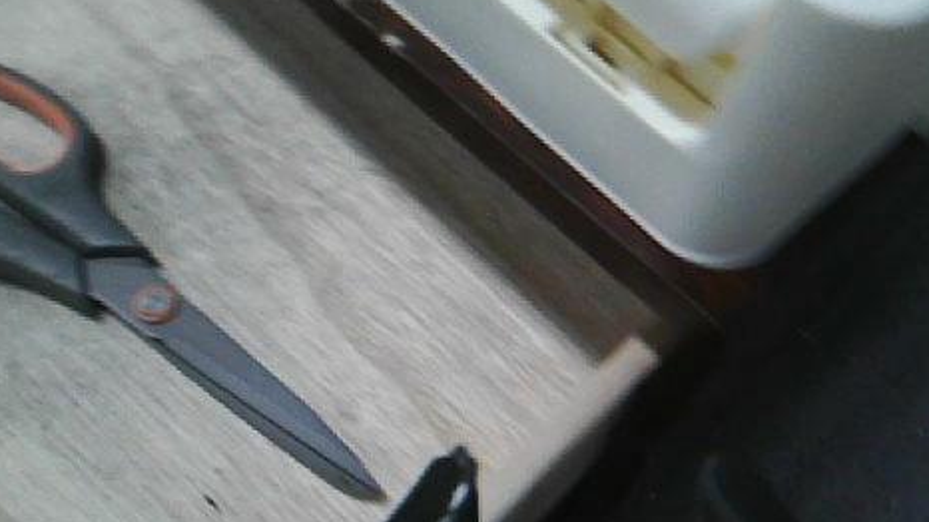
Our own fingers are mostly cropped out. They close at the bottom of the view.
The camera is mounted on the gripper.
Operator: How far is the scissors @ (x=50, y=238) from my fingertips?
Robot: Approximately 21.5 cm.
